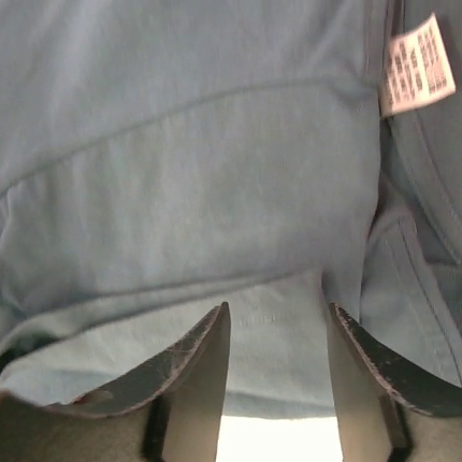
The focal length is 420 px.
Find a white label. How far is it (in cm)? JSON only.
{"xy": [417, 65], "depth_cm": 15.6}
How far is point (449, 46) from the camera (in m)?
0.15
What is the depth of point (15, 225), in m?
0.22
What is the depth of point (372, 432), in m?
0.07
